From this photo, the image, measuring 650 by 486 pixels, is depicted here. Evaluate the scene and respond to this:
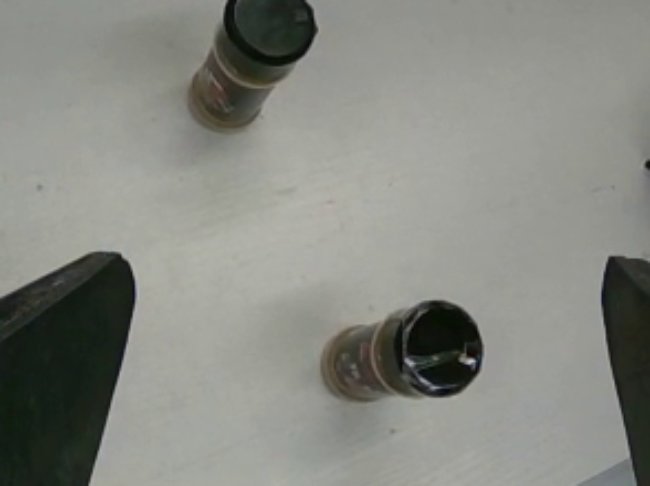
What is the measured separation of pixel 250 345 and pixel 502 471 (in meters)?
0.156

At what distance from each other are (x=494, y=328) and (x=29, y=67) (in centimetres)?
28.6

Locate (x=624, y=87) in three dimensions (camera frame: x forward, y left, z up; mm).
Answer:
(561, -200, 104)

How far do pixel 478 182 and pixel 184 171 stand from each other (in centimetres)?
17.3

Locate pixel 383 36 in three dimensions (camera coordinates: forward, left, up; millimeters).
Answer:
(512, -35, 124)

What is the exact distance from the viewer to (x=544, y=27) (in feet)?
1.804

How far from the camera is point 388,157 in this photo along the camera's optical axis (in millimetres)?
497

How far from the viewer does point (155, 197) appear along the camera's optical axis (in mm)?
453

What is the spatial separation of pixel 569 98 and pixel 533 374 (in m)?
0.179

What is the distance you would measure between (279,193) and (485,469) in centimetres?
18.7

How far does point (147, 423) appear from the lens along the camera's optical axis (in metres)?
0.430

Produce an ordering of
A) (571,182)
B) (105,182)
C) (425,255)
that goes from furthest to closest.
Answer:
(571,182), (425,255), (105,182)

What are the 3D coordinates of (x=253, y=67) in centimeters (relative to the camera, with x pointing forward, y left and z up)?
(38.3, 3.1, 7.8)

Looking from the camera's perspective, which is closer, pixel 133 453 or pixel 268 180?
pixel 133 453

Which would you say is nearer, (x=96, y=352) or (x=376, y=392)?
(x=96, y=352)

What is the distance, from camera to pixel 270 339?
1.497 feet

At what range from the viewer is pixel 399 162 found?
1.636 ft

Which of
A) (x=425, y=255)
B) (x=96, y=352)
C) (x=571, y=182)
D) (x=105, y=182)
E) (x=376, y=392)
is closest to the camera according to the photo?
(x=96, y=352)

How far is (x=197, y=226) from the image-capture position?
17.96 inches

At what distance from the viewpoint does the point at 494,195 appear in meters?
0.514

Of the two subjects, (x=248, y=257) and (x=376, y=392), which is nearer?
(x=376, y=392)

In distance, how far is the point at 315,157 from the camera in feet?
1.587

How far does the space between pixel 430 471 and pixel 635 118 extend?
0.269 m
